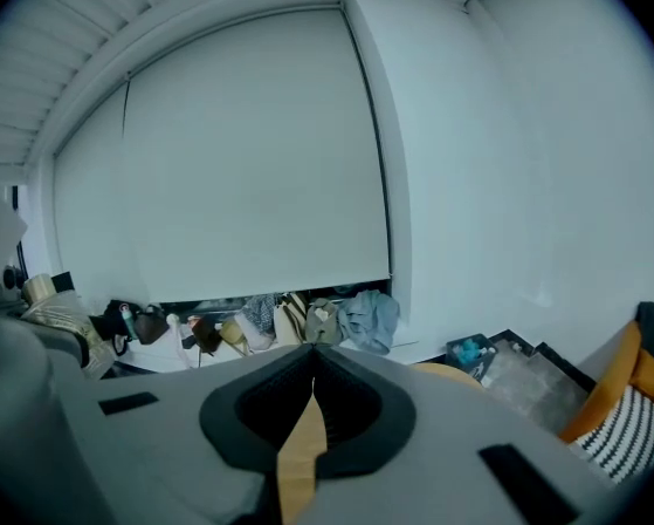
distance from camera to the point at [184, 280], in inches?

37.6 inches.

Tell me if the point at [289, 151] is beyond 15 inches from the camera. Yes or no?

Yes.

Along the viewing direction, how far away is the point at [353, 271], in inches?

39.7 inches.

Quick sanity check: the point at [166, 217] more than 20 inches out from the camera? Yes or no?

Yes.

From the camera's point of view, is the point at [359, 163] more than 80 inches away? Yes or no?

No.

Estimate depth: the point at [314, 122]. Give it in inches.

30.6 inches.

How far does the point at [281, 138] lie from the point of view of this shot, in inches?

31.1 inches.

